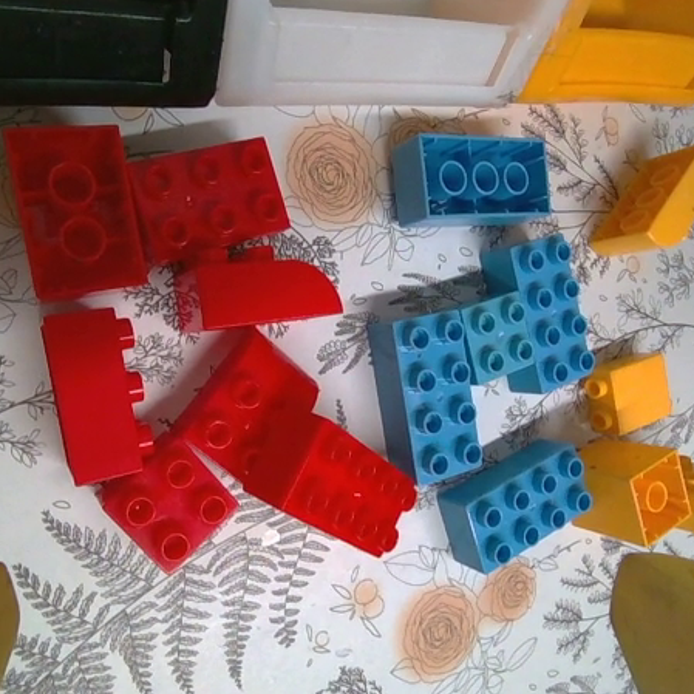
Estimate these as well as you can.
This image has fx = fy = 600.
real length of the red lego seen at (68,169) = 47 mm
the red lego seen at (68,169) depth (from camera) = 173 mm
camera-to-small blue brick seen at (515,503) distance = 241 mm
the small blue brick seen at (515,503) measured width = 35 mm
length estimate for the small blue brick seen at (515,503) = 66 mm
